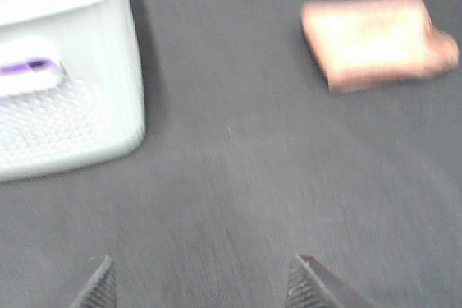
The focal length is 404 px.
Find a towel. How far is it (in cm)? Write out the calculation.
Location: (378, 42)
Opposite edges: (310, 47), (456, 42)
Size in the image = sqrt((456 - 310)^2 + (47 - 42)^2) = 146 px
Physical size ≈ 19.0 cm
Distance = focal length * physical size / size in the image = 404 * 19.0 / 146 = 52.6 cm
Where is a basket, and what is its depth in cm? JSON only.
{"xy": [42, 98], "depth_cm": 36.7}
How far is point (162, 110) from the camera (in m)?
0.506
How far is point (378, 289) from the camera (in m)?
0.363
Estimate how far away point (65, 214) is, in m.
0.419
